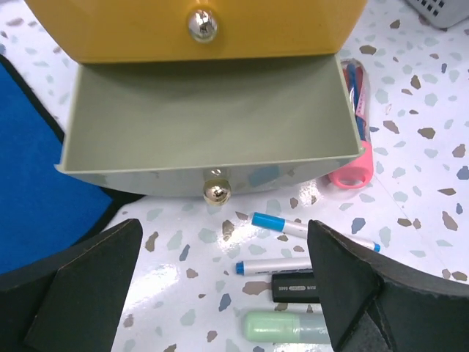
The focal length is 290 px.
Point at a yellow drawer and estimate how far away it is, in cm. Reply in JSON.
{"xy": [205, 29], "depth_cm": 18.9}
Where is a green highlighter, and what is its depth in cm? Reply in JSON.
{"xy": [286, 327], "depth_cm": 24.6}
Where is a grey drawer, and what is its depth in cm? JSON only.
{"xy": [205, 117], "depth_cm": 29.5}
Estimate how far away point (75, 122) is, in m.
0.21
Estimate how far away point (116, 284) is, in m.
0.12
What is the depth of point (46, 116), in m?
0.31
